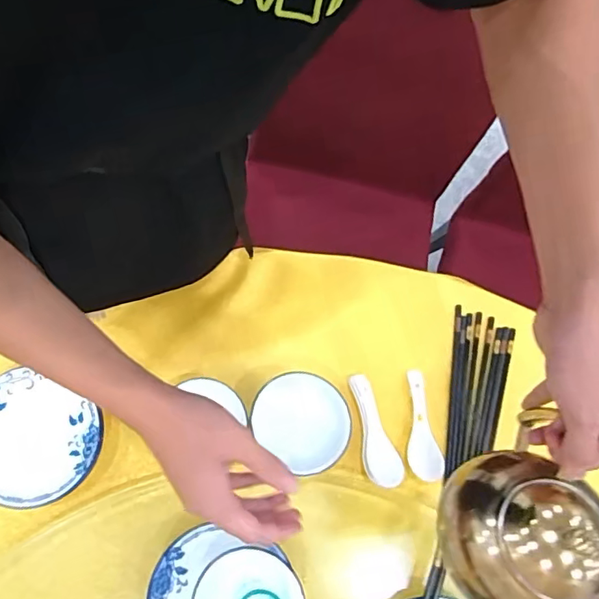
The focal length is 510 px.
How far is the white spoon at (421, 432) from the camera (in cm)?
66.6
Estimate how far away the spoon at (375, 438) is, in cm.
65.2
